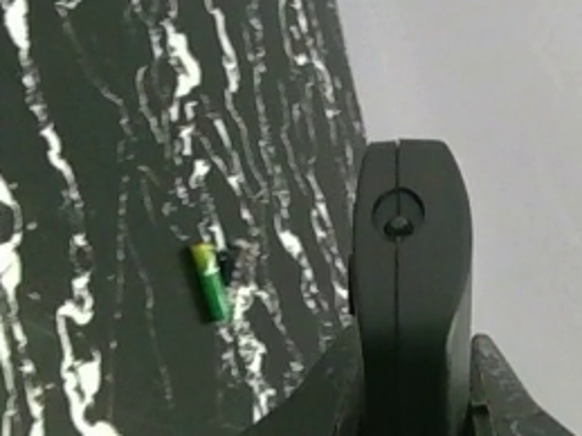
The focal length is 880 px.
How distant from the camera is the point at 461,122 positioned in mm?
780

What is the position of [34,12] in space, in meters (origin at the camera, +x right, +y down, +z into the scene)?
(-0.112, -0.091, 0.411)

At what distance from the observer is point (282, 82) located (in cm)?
62.2

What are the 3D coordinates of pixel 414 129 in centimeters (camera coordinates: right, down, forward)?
(11.4, -8.1, 79.9)

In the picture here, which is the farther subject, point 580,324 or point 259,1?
point 580,324

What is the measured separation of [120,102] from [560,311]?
18.33 inches

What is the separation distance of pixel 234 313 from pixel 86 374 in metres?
0.127

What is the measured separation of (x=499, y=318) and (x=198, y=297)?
0.388 metres

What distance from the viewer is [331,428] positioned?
101 millimetres

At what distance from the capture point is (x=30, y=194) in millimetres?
384

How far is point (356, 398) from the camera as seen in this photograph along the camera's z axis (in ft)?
0.365

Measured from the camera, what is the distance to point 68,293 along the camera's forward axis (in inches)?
15.41

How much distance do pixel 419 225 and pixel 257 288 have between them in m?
0.437

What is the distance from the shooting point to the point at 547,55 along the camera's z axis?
2.437ft

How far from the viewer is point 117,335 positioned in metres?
0.413

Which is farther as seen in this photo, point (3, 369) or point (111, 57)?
point (111, 57)

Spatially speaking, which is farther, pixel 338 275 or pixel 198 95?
pixel 338 275

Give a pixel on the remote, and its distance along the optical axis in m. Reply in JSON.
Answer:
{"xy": [412, 250], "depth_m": 0.097}
